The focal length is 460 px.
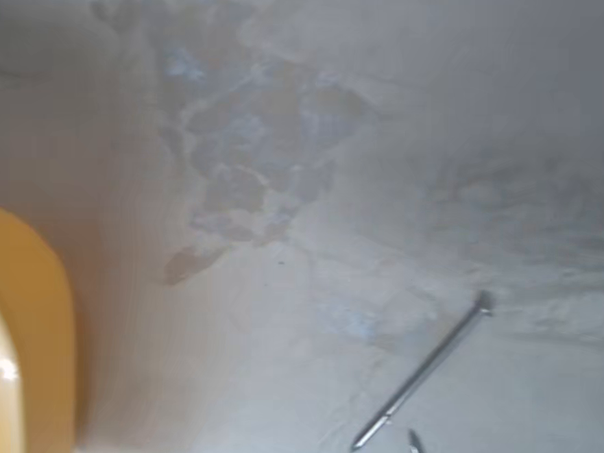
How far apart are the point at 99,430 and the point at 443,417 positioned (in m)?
0.166

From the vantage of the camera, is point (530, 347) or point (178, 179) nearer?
point (530, 347)

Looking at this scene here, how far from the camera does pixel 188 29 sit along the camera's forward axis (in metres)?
0.222

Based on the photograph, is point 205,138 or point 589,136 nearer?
point 589,136

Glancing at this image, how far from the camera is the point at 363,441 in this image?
19.3 cm

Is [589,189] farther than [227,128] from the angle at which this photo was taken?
No

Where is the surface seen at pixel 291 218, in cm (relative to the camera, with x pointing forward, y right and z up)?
(20.6, -0.6, 0.3)

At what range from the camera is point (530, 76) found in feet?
0.610

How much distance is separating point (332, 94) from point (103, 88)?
12.3 cm

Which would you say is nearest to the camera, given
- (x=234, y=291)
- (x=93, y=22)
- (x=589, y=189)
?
(x=589, y=189)

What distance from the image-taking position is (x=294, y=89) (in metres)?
0.208

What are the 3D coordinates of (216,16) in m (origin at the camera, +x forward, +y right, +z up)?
(0.218, -0.042, 0.093)

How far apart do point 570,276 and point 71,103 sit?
24.1 centimetres

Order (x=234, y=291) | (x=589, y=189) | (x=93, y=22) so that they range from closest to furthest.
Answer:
(x=589, y=189) → (x=234, y=291) → (x=93, y=22)

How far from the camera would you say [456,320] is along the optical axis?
18.8 centimetres

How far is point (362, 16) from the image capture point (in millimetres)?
202

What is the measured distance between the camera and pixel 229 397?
0.685ft

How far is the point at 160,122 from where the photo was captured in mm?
224

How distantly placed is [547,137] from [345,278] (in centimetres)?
8.6

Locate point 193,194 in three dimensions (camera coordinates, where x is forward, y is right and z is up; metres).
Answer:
(0.218, -0.054, 0.014)

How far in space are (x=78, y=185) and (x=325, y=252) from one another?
0.139 m

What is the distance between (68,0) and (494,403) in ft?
0.902

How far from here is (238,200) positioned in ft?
0.696
